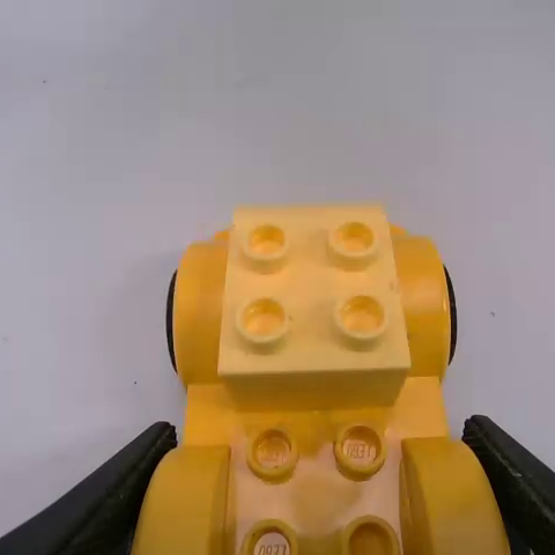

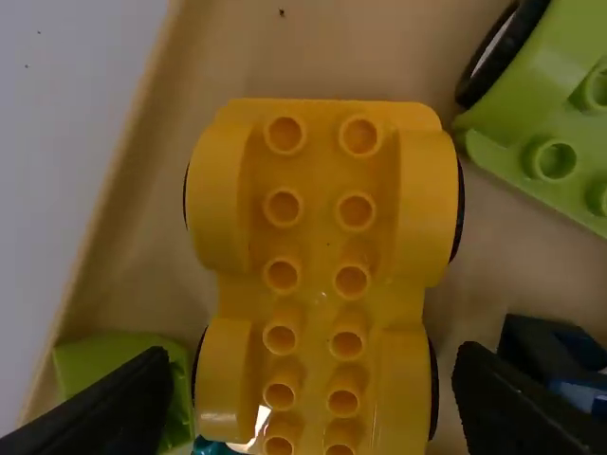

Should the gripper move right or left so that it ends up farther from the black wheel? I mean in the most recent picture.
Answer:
left
